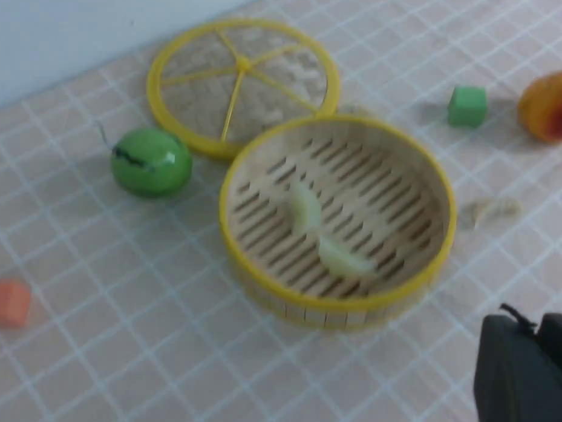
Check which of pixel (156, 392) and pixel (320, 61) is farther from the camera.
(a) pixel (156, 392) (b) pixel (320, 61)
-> b
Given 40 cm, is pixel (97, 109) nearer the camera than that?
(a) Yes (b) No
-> b
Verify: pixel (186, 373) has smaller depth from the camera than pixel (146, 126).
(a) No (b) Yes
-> b
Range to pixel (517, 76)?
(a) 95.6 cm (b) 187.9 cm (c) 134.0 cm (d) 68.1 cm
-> d
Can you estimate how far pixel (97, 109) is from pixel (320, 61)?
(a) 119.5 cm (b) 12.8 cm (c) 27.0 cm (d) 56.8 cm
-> c
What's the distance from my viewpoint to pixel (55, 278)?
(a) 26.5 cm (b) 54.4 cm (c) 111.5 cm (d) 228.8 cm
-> b
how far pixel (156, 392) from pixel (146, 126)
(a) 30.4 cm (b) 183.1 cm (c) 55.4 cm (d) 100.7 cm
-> a
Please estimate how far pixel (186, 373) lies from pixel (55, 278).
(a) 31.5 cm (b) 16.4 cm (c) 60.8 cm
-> b
